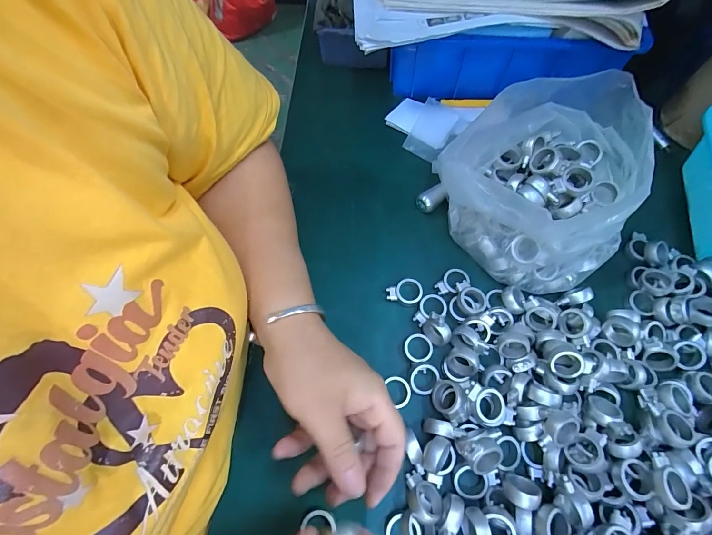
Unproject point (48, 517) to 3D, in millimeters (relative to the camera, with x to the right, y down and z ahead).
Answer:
(-126, 103, 152)

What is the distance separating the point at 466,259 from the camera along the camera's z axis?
0.344 meters

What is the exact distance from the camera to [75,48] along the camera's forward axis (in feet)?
0.446

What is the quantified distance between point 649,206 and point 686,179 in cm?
4.9

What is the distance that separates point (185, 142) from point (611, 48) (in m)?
0.417

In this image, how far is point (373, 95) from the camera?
45.8cm

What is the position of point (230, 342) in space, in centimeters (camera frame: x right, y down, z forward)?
(-7.7, 4.7, 22.0)

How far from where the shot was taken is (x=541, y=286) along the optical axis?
31.9 centimetres

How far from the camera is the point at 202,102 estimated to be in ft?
0.667

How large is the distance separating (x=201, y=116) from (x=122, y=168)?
0.223 feet

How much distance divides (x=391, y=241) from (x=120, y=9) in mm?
265

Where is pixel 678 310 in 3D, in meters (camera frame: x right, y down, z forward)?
(0.291, 0.039, 0.296)

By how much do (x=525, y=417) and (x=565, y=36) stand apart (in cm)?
38.2

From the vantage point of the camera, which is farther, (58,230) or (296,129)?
(296,129)

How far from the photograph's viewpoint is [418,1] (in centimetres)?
36.6

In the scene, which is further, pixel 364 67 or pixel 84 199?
pixel 364 67

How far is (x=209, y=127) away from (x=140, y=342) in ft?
0.429

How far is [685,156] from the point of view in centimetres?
37.4

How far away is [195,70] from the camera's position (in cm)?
20.0

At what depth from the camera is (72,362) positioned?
0.517 feet

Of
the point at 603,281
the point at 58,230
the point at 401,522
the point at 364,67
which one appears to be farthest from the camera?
the point at 364,67

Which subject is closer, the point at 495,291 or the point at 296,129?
the point at 495,291

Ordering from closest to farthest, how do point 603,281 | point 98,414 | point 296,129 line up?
1. point 98,414
2. point 603,281
3. point 296,129
